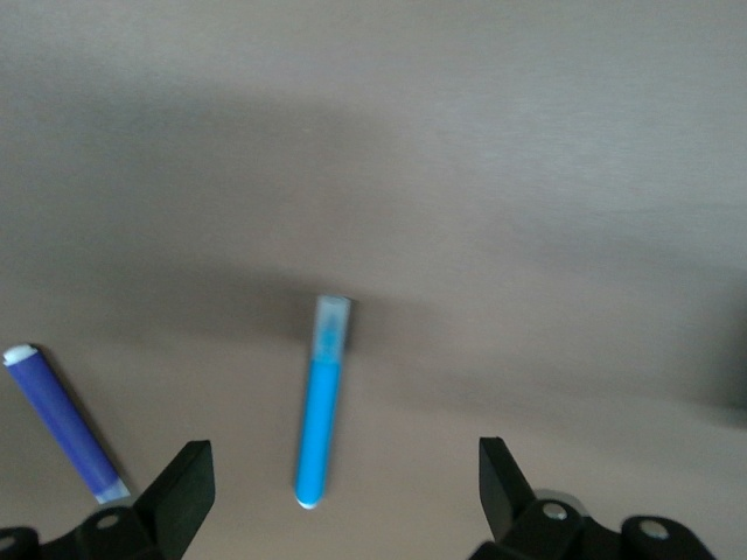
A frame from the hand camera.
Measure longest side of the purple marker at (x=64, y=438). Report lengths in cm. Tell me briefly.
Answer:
10.8 cm, roughly.
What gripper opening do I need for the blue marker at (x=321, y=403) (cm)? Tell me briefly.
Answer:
1.8 cm wide.
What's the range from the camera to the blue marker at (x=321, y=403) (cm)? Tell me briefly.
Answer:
Approximately 24.3 cm.
